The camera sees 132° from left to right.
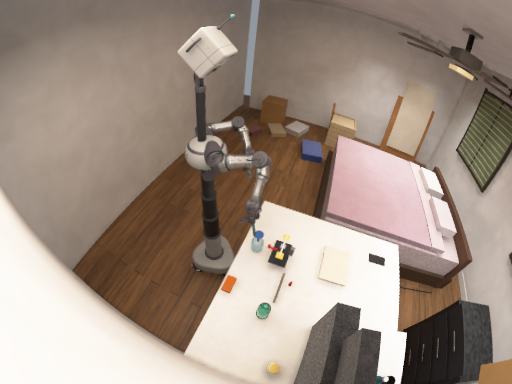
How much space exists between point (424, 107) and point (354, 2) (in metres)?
2.65

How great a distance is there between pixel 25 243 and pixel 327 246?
1655 millimetres

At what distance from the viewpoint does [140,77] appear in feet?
6.91

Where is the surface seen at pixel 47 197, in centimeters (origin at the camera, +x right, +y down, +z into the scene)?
(-194.6, 5.1, 143.3)

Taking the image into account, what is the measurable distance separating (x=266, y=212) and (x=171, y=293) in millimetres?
1260

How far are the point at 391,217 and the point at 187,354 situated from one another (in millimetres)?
2290

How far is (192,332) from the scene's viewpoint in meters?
1.70

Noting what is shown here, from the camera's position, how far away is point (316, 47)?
3784 millimetres

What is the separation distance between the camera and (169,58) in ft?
7.89

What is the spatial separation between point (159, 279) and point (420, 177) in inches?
148.85

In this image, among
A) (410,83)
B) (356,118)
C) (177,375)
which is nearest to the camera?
(177,375)

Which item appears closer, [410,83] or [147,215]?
[147,215]

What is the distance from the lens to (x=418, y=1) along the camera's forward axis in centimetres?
111.0

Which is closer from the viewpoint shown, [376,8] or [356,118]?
[376,8]

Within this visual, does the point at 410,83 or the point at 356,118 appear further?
the point at 356,118

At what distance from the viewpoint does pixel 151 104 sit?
247.6cm

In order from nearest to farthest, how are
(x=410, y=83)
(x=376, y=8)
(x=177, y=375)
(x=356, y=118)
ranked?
(x=177, y=375) → (x=376, y=8) → (x=410, y=83) → (x=356, y=118)

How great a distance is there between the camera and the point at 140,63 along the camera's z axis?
2.01m

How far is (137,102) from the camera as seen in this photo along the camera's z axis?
2.23 metres

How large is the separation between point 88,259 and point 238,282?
1.99 metres

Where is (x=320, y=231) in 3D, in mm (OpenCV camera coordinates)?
(507, 311, 1685)

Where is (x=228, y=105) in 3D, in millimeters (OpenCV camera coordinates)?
(-606, -1906, 4636)

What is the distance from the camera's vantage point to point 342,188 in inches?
94.25
